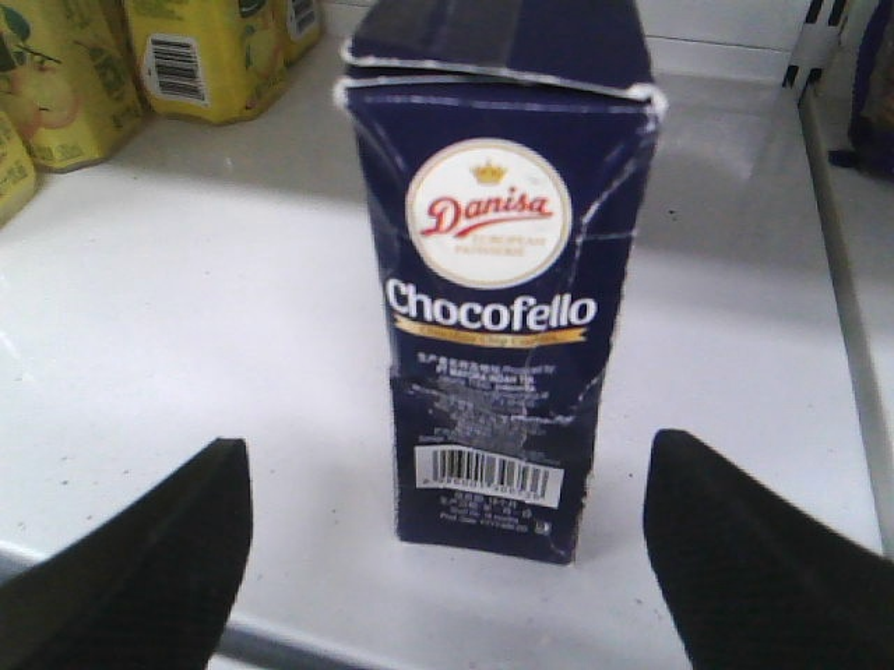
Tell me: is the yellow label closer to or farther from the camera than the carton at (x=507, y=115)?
farther
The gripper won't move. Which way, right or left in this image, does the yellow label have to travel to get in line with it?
right
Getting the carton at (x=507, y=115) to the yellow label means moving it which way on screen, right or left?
left
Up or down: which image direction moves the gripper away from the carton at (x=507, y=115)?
down
